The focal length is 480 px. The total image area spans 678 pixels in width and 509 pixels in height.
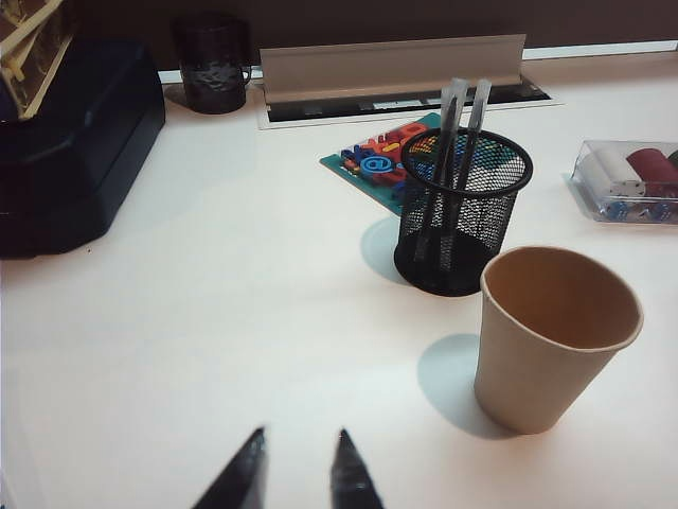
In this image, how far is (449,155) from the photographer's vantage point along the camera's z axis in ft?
1.177

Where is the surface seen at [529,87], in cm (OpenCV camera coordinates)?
(25.1, -23.4, 67.1)

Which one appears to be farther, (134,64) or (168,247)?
(134,64)

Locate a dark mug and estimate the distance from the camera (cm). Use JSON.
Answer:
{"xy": [213, 60], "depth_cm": 56.5}

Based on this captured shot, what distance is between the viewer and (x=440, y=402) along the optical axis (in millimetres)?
301

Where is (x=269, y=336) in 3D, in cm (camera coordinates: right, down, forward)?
(-5.5, 5.7, 33.8)

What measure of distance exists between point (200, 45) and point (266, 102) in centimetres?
10.7

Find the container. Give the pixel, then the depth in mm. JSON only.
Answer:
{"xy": [464, 217], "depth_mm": 321}

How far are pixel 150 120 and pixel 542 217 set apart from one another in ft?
1.365

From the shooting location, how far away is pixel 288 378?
0.313 m

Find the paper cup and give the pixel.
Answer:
[556, 333]

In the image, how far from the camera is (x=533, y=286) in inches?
11.23

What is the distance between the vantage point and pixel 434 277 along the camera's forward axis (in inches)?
14.30

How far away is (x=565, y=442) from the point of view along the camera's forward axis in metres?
0.282

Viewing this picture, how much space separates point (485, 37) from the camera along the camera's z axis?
664 millimetres

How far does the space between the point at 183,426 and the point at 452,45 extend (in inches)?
23.22

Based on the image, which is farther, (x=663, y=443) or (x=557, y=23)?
(x=557, y=23)

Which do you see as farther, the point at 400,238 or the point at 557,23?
the point at 557,23

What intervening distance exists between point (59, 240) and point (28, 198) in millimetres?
44

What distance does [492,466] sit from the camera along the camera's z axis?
0.271 meters
